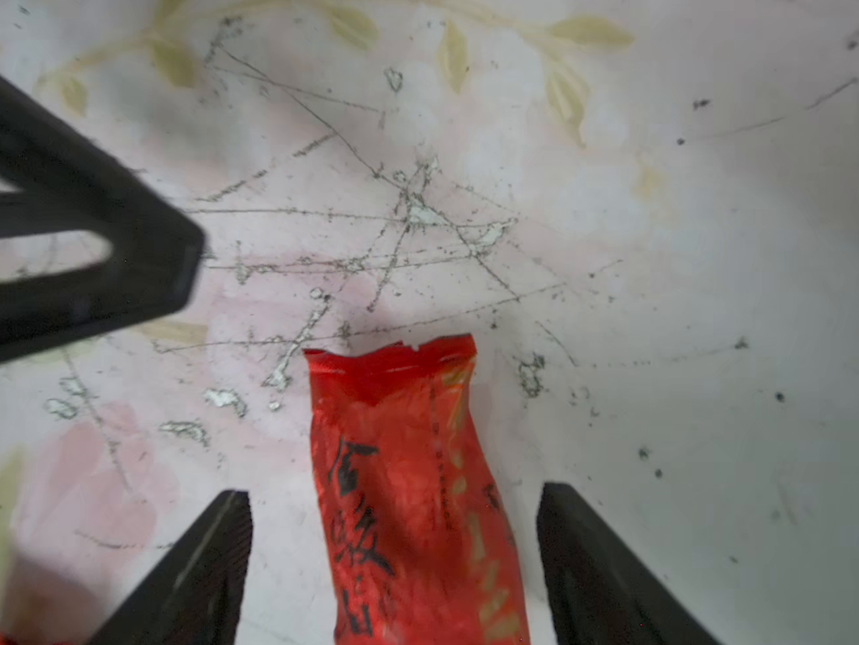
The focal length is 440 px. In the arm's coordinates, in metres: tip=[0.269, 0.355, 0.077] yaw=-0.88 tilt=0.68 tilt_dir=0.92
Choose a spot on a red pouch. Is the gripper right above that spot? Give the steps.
Red pouch: at (420, 543)
Going straight down, the gripper lands at: (410, 476)
Offset right in the image ≈ 0.003 m
Offset up in the image ≈ -0.015 m
Image right, in the arm's axes = (cos(yaw), sin(yaw)) = (cos(-0.88), sin(-0.88)) = (0.637, -0.771)
Image up, in the arm's axes = (-sin(yaw), cos(yaw)) = (0.771, 0.637)
Move = offset right × image right + offset up × image up = 0.003 × (0.637, -0.771) + (-0.015) × (0.771, 0.637) = (-0.010, -0.012) m
Goal = tip + move = (0.269, 0.355) + (-0.010, -0.012) = (0.259, 0.343) m
Distance to move = √((-0.010)² + (-0.012)²) = 0.016 m
Lined up (within 0.02 m)? 0.016 < 0.02, so yes
